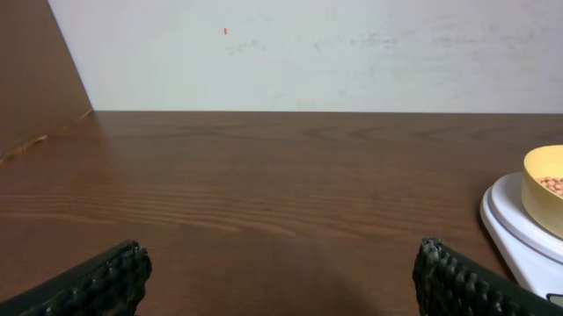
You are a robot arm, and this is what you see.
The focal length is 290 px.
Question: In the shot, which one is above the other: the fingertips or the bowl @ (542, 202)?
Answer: the bowl @ (542, 202)

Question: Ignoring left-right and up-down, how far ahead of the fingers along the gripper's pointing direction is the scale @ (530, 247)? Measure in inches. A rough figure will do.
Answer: about 5 in

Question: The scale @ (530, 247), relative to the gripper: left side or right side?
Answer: right

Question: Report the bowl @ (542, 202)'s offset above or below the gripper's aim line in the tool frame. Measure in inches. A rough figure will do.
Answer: 3 in down

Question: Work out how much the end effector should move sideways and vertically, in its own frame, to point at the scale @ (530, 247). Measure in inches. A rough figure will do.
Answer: 9 in to the right; 4 in down

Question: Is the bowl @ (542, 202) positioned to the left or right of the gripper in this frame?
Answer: right

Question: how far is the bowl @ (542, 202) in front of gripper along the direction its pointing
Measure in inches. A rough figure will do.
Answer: about 6 in

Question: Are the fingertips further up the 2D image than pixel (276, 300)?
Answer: yes

